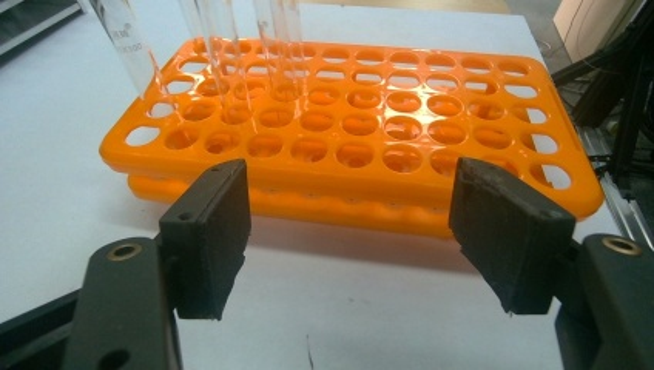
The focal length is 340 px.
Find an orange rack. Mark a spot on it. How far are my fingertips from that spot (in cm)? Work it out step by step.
Where the fingertips would meet: pixel (352, 204), depth: about 11.2 cm
Orange rack: pixel (350, 150), depth: about 16.6 cm
Ahead = object depth - fingertip depth = 16.6 - 11.2 = 5.4 cm
Right of the fingertips: about 0.3 cm
Down from the fingertips: about -2.4 cm
Straight-line distance = sqrt(ahead^2 + right^2 + down^2) = sqrt(5.4^2 + 0.3^2 + (-2.4)^2) = 5.9 cm
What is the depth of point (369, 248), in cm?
18.3
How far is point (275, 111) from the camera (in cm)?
18.6
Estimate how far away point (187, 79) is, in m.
0.209
